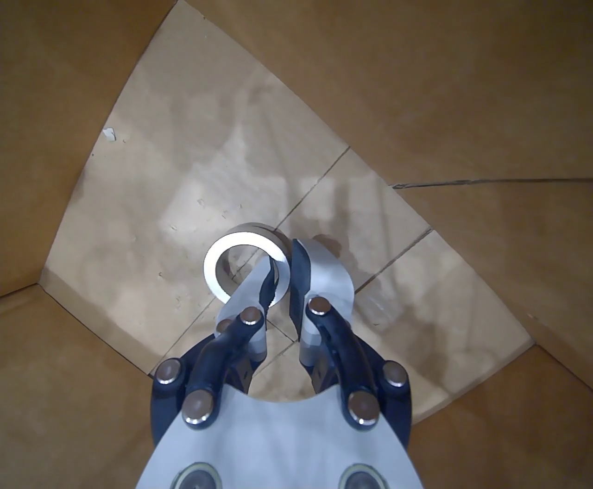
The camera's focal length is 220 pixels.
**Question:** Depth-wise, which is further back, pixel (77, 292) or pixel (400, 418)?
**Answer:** Pixel (77, 292)

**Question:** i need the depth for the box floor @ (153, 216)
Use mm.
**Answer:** Approx. 140 mm

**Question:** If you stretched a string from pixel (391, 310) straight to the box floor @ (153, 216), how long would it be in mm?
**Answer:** Approx. 162 mm

